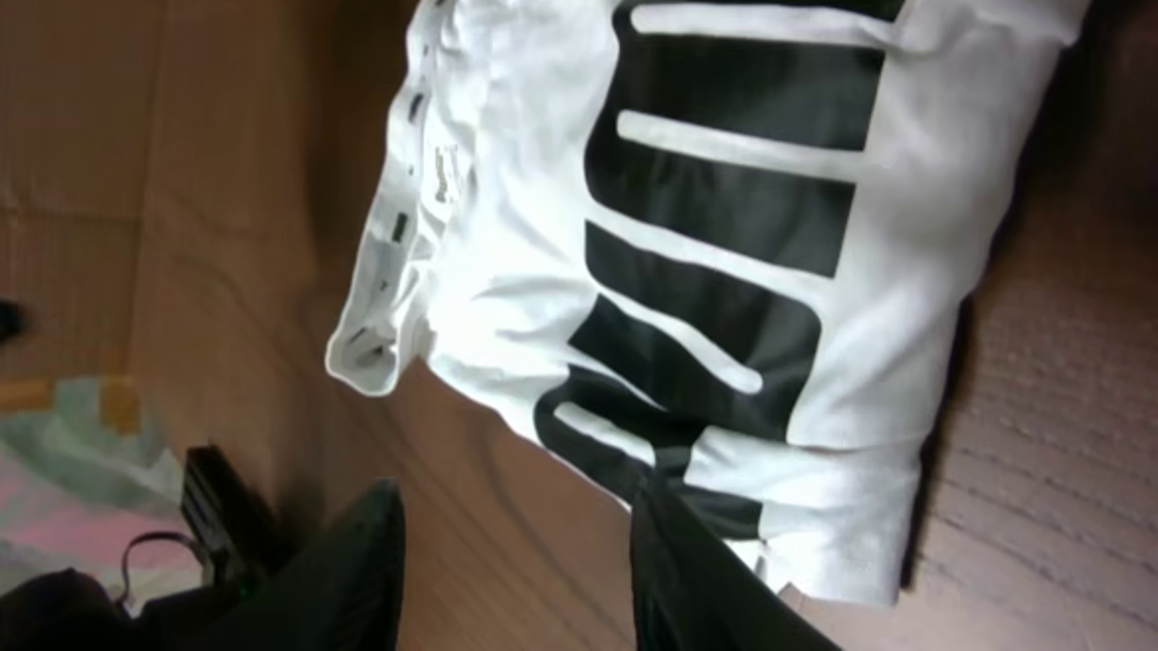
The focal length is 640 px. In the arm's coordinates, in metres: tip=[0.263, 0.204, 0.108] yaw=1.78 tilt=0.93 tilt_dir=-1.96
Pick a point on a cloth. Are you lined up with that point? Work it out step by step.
Cloth: at (711, 119)
Going straight down, the gripper lands at: (789, 448)
Offset right in the image ≈ -0.011 m
Offset up in the image ≈ 0.079 m
Image right, in the arm's axes = (cos(yaw), sin(yaw)) = (cos(1.78), sin(1.78)) = (-0.208, 0.978)
Image up, in the arm's axes = (-sin(yaw), cos(yaw)) = (-0.978, -0.208)
Move = offset right × image right + offset up × image up = -0.011 × (-0.208, 0.978) + 0.079 × (-0.978, -0.208) = (-0.075, -0.027) m
Goal = tip + move = (0.263, 0.204) + (-0.075, -0.027) = (0.188, 0.177) m
Length of the move = √((-0.075)² + (-0.027)²) = 0.080 m
Lined up (within 0.02 m)? 0.080 ≥ 0.02, so no
